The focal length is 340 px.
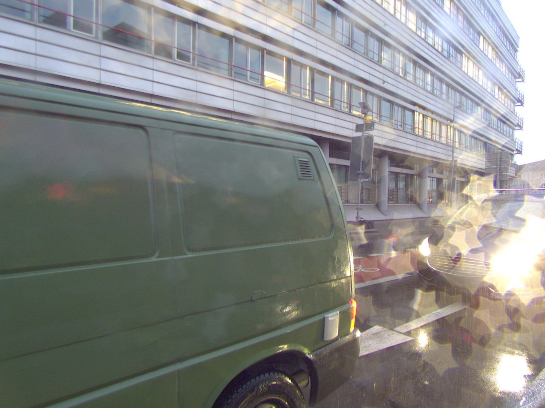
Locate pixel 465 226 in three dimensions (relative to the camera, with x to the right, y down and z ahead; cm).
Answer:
(327, 37, 562)

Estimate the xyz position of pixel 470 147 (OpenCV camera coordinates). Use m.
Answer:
(18.44, -5.11, 30.64)

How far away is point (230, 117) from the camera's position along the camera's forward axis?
178 centimetres

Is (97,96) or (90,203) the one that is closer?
(90,203)

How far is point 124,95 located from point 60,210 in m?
0.57

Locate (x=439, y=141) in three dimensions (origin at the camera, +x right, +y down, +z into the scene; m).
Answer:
(12.54, -4.51, 24.83)

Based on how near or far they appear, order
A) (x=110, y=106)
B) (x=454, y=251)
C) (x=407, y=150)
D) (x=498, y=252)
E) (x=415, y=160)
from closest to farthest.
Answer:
(x=110, y=106) < (x=498, y=252) < (x=454, y=251) < (x=407, y=150) < (x=415, y=160)

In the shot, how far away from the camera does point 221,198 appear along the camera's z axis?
1.42 metres

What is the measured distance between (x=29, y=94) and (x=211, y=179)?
0.68 metres

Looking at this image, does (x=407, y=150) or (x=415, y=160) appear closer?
(x=407, y=150)

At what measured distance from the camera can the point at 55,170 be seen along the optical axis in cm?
123

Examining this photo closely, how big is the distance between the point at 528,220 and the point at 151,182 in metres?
6.81

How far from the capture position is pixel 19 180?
1036 mm

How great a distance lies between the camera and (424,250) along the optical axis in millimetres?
5454

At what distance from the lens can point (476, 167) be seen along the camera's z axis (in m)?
31.3

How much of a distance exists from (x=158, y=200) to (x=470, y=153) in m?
34.1

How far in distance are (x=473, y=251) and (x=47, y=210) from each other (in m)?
5.23

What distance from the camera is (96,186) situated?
50.6 inches

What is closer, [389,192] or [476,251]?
[476,251]

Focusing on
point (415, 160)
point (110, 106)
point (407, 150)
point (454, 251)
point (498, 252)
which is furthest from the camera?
point (415, 160)

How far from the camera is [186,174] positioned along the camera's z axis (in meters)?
1.35

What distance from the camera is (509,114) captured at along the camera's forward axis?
38442 millimetres

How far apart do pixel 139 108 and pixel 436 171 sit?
30.3m
